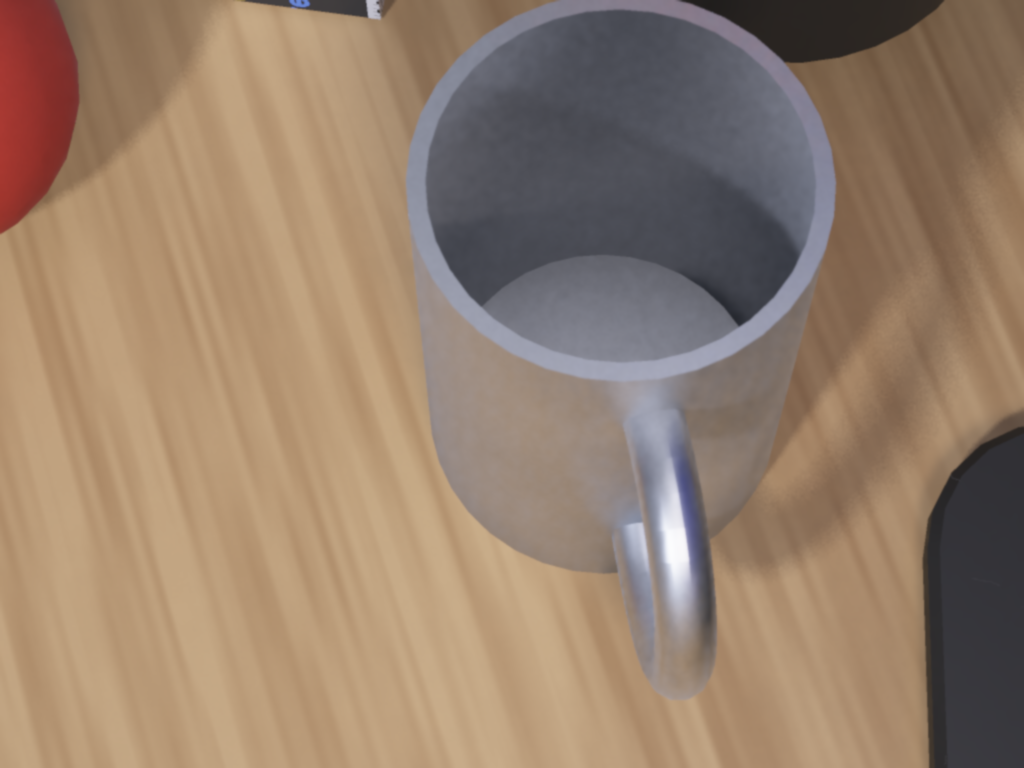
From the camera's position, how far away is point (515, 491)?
432 millimetres

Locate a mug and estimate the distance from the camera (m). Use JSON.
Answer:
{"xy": [621, 253], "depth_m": 0.480}

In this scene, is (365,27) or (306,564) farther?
(365,27)

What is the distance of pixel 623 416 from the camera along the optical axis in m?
0.384

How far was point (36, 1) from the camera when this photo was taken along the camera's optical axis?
17.94 inches

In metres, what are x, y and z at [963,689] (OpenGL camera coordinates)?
(0.080, -0.054, -0.444)

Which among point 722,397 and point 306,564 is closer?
point 722,397

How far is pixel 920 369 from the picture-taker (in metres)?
0.476

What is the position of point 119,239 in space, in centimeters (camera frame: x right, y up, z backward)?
(-7.7, 2.8, -48.7)

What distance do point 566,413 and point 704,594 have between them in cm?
3.5

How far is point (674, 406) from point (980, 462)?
98 millimetres

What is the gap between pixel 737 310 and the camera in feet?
1.544

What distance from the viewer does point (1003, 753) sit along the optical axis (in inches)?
17.30

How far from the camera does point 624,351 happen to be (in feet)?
1.554

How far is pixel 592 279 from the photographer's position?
1.572ft

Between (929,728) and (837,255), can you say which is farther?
(837,255)

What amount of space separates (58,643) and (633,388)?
140 millimetres

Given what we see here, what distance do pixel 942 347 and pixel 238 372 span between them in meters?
0.135
